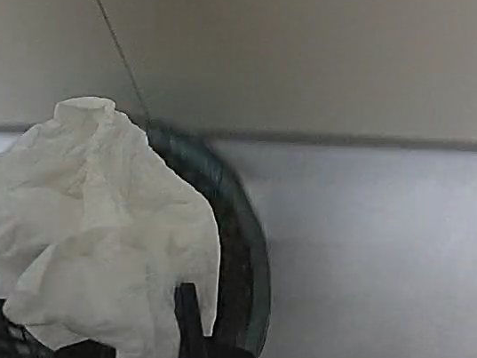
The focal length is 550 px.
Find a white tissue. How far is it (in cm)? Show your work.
Location: (78, 228)
Opposite edges: (51, 348), (203, 197)
Apparent size = √((203 − 51)² + (348 − 197)²) = 214 px
Real size ≈ 5.1 cm
Depth = focal length × real size / apparent size = 550 × 5.1 / 214 = 13.1 cm
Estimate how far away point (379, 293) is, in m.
0.627
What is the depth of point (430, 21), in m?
0.337
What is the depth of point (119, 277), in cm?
11.8
